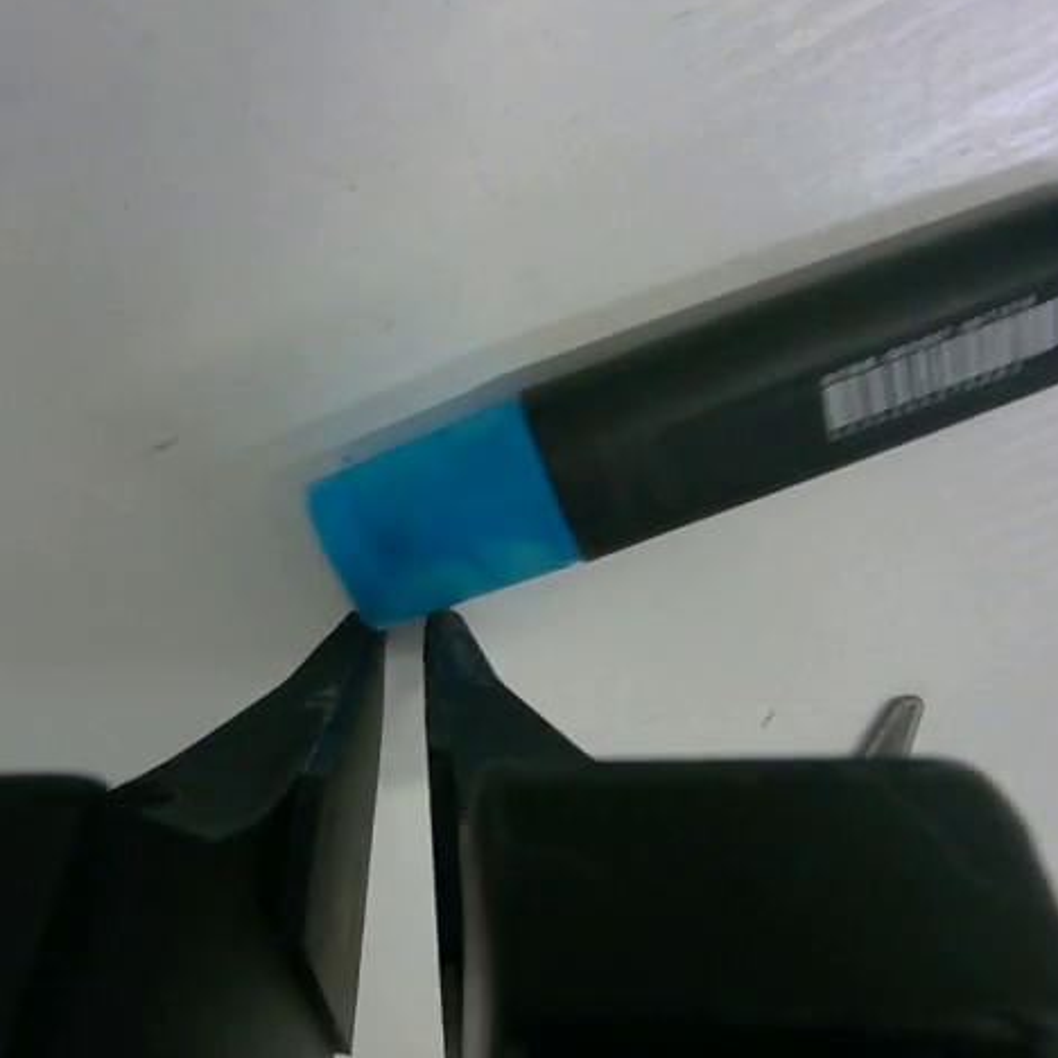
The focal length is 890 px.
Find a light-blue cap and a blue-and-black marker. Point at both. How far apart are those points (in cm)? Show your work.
Light-blue cap: pixel (444, 518), depth ≈ 12.1 cm
Blue-and-black marker: pixel (946, 324), depth ≈ 10.6 cm
Gap across the image ≈ 6.5 cm
Depth gap = 12.1 - 10.6 = 1.5 cm
Total distance = sqrt(gap across the image^2 + depth gap^2) = sqrt(6.5^2 + 1.5^2) = 6.7 cm
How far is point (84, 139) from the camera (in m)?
0.104
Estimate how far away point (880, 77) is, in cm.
9.9
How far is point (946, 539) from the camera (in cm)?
13.9
